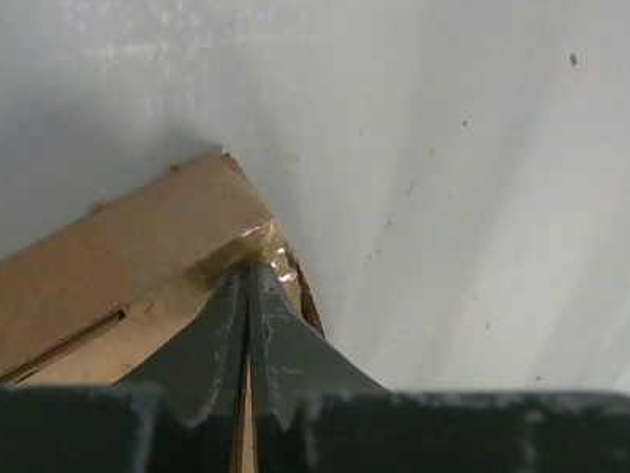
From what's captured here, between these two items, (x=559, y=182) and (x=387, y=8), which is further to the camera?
(x=559, y=182)

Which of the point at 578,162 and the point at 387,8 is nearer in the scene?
the point at 387,8

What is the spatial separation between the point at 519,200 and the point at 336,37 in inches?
5.31

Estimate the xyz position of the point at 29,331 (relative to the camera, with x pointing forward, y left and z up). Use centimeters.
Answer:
(12.7, 6.1, -2.1)

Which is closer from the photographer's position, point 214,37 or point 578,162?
point 214,37

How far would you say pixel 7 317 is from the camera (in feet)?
0.428

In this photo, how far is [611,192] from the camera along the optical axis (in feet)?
1.004

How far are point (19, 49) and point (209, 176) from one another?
5.3 centimetres

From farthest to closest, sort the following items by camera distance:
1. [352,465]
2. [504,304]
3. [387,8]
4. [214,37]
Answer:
[504,304] > [387,8] > [214,37] > [352,465]

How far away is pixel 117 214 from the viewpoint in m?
0.146

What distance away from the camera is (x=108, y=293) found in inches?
5.14

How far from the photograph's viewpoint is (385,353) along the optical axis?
27.9cm

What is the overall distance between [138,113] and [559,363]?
0.362 metres

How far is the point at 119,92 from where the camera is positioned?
0.437 feet

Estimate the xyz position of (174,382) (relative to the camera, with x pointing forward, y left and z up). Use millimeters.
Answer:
(79, 18, -19)

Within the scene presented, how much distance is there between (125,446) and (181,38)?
0.118 metres

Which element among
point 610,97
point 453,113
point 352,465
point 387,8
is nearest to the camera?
point 352,465

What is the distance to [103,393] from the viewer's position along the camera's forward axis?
33 millimetres

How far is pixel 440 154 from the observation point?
0.213m

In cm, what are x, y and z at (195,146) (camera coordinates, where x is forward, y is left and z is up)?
(15.4, 3.0, 2.3)

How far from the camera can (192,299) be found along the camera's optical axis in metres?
0.139

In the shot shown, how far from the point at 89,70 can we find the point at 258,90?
4.5 centimetres

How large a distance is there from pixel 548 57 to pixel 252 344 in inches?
6.50
